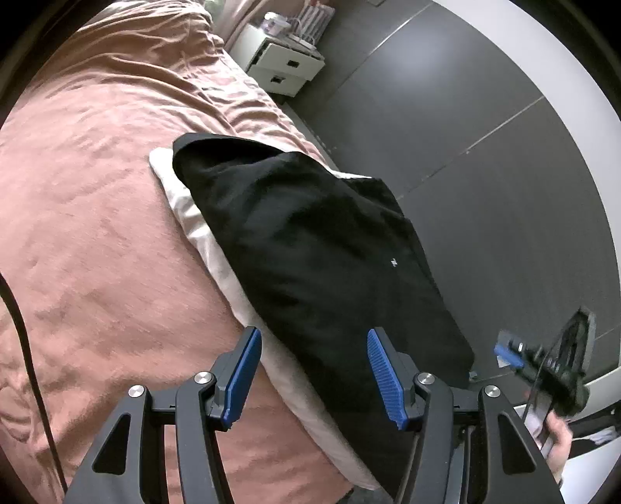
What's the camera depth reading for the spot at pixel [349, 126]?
110.0 cm

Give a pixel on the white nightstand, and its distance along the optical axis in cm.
[283, 66], 88.7 cm

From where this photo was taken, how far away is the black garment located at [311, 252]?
16.3 cm

